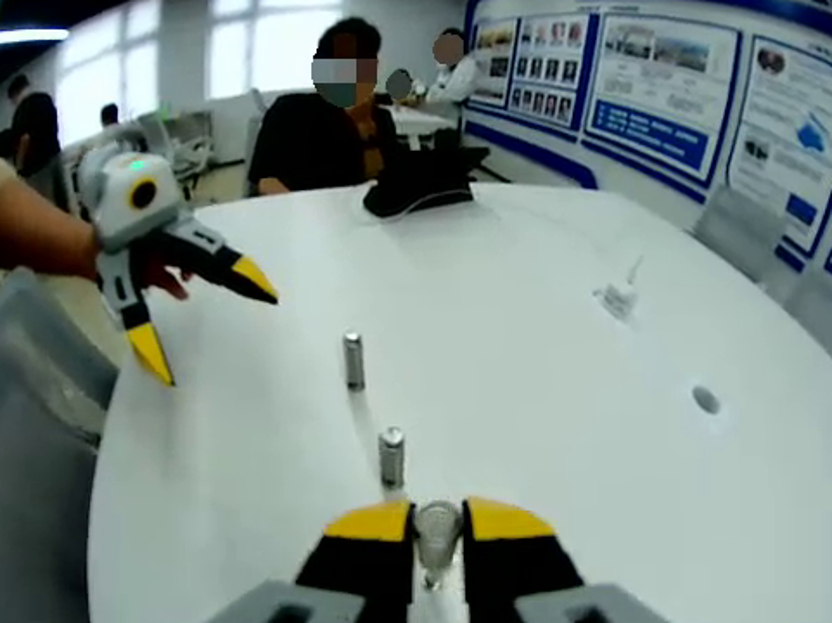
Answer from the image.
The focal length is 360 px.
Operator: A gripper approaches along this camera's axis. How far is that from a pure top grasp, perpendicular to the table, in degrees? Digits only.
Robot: 54
